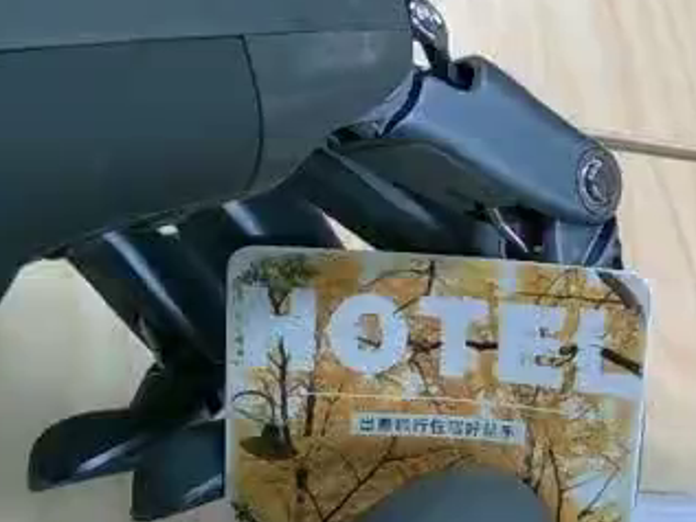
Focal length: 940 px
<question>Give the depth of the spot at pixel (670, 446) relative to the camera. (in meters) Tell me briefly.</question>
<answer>The depth is 0.201 metres.</answer>
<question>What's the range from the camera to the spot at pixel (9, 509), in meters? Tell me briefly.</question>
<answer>Around 0.169 metres.</answer>
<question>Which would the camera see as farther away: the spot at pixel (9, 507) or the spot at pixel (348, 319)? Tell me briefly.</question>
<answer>The spot at pixel (9, 507) is further.</answer>
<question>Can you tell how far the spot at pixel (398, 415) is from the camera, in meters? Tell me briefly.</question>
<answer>Maybe 0.124 metres.</answer>
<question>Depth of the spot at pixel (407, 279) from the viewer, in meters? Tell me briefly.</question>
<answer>Roughly 0.124 metres from the viewpoint.</answer>
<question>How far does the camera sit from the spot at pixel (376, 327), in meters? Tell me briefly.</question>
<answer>0.125 metres, roughly.</answer>
